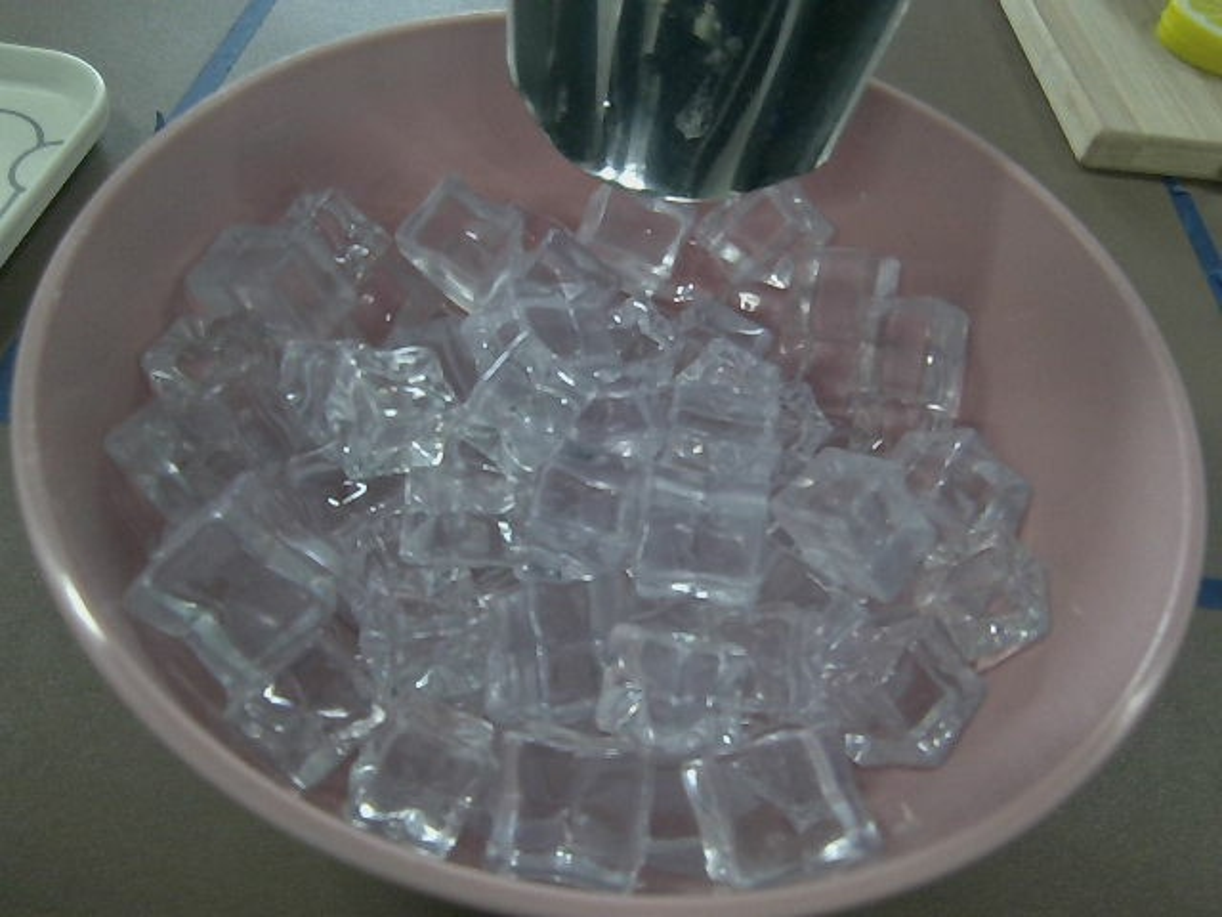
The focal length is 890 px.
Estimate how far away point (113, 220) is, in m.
0.16
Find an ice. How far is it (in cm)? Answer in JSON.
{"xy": [569, 810], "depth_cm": 14.4}
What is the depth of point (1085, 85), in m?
0.38
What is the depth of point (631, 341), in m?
0.21
